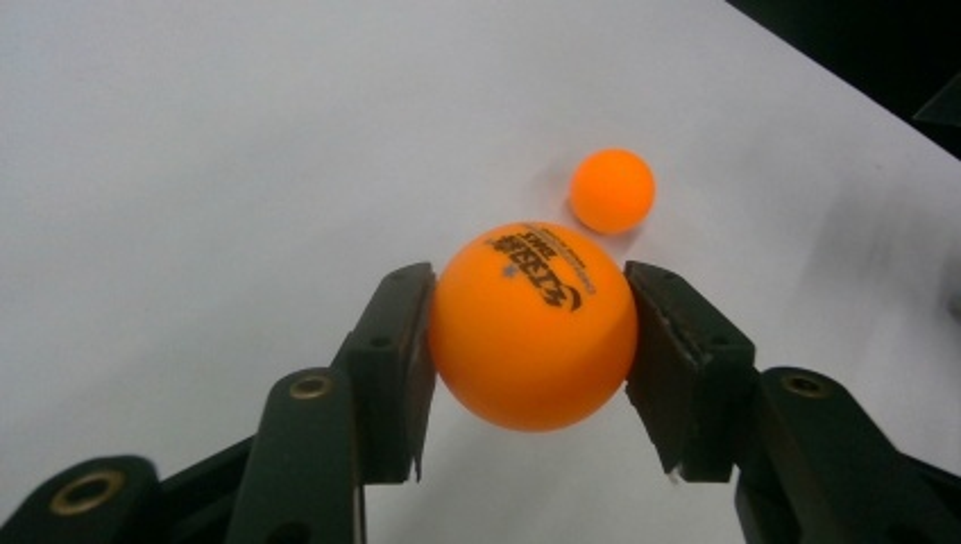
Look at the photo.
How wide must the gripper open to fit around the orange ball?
3.3 cm
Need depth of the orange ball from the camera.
6.8 cm
